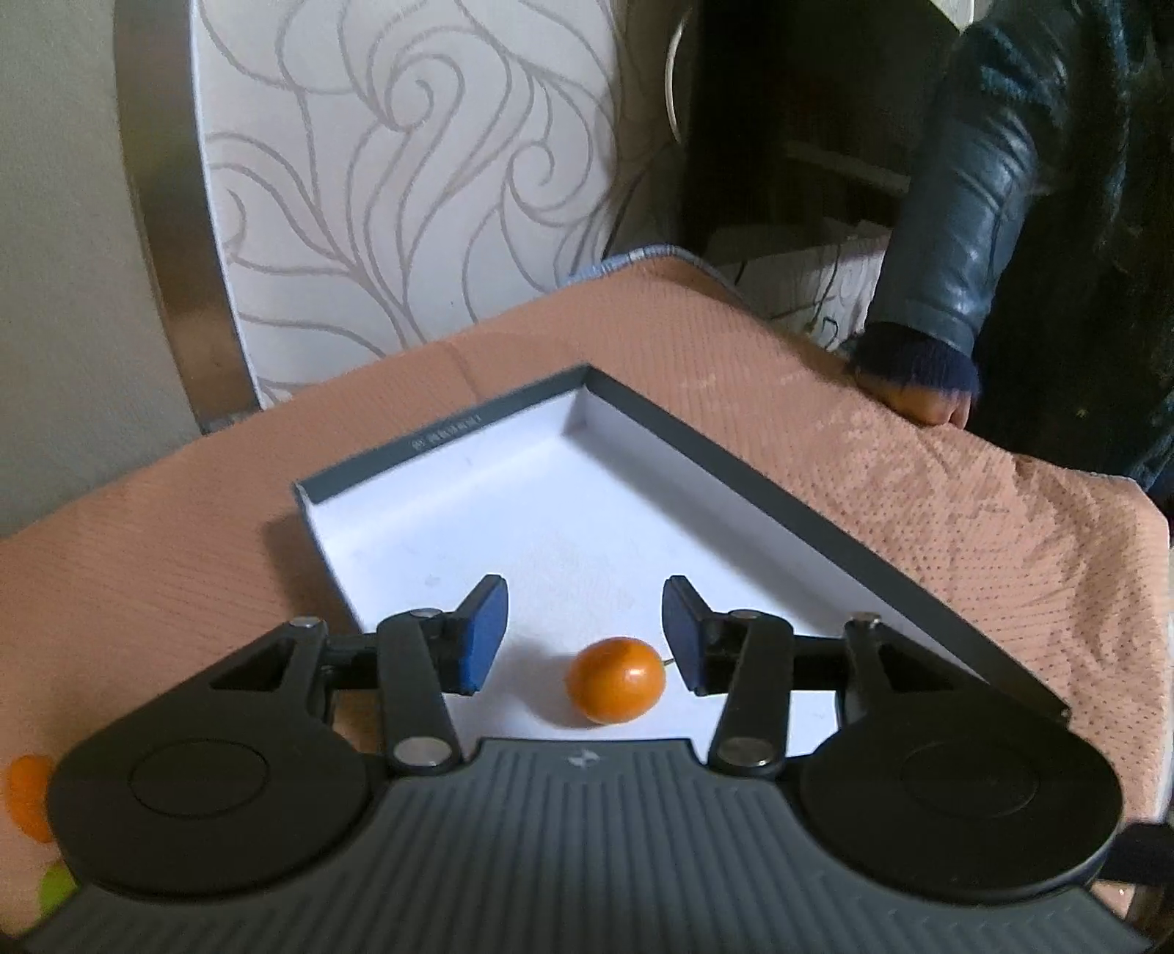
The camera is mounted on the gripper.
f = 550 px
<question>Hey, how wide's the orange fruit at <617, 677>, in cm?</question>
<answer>3.3</answer>
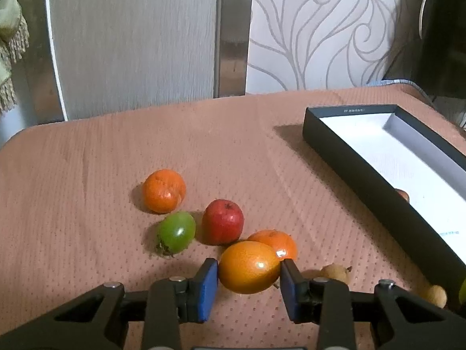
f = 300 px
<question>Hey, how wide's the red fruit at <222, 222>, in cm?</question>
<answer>3.2</answer>
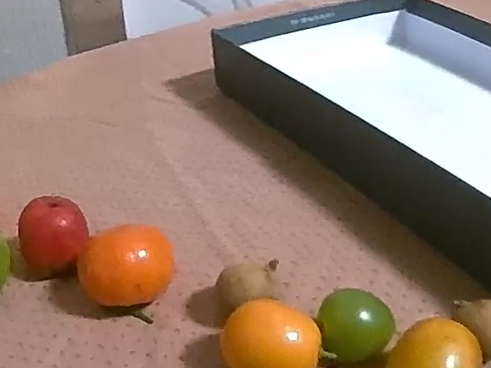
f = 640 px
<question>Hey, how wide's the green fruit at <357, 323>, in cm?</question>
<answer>2.6</answer>
